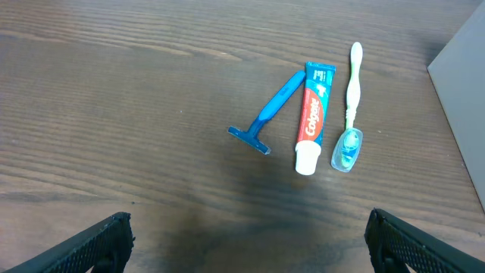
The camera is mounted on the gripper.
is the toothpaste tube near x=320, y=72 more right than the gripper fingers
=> Yes.
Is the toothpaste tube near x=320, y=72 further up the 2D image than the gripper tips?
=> Yes.
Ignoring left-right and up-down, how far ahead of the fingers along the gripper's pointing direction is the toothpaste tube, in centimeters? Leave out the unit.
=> 20.4
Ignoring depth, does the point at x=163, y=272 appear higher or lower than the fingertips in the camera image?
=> Lower.
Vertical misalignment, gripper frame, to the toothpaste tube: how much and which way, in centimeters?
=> up by 1.7
